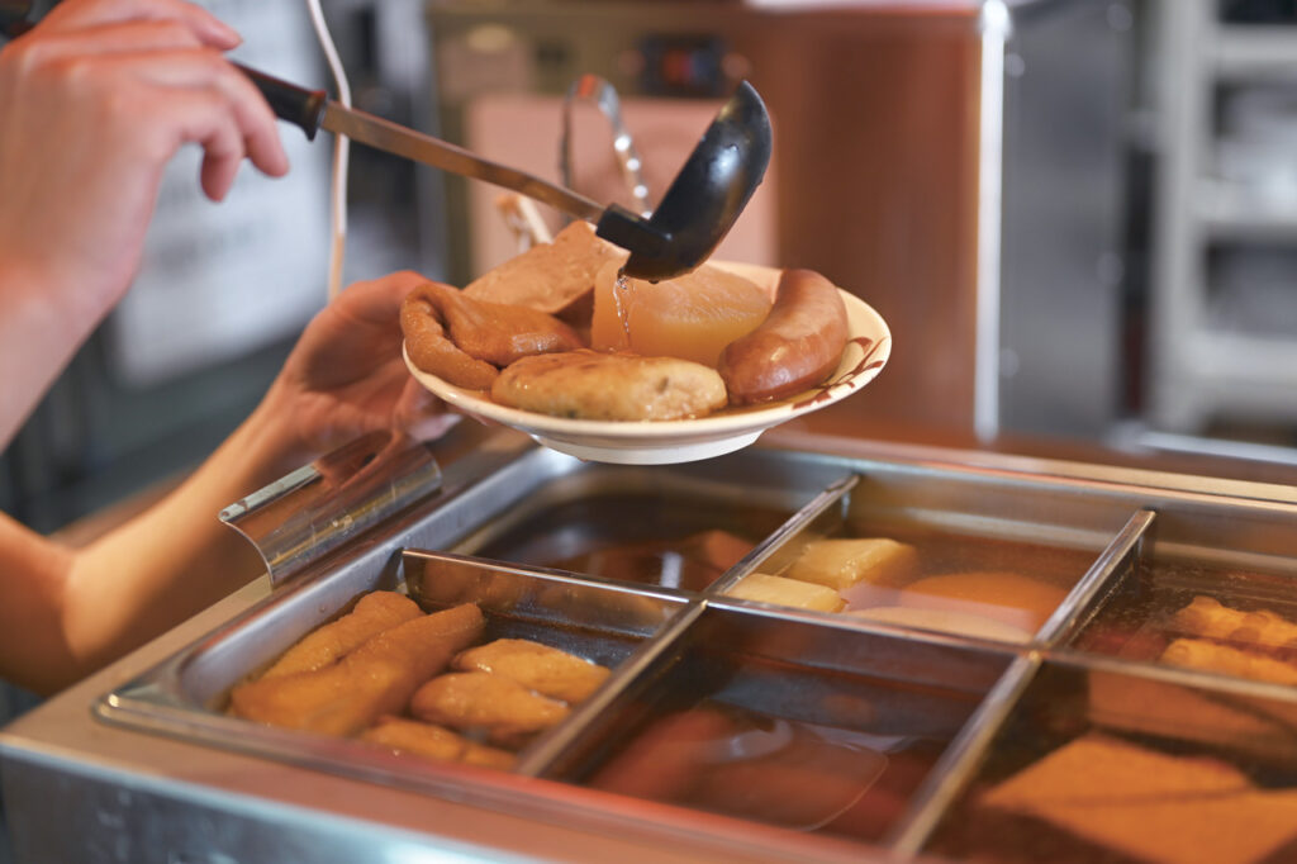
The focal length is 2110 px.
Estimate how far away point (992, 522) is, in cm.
92.4
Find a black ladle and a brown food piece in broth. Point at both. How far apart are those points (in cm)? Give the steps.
Black ladle: pixel (613, 222), depth ~ 80.5 cm
Brown food piece in broth: pixel (362, 677), depth ~ 78.6 cm
Difference across the image ~ 19.5 cm
Depth difference = 80.5 - 78.6 = 1.9 cm
Distance = sqrt(difference across the image**2 + depth difference**2) = sqrt(19.5**2 + 1.9**2) = 19.6 cm
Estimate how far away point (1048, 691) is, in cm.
77.3
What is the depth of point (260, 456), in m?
0.999
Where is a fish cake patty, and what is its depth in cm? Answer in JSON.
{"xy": [609, 385], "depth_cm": 79.4}
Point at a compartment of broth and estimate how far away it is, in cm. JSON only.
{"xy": [454, 664], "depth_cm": 81.9}
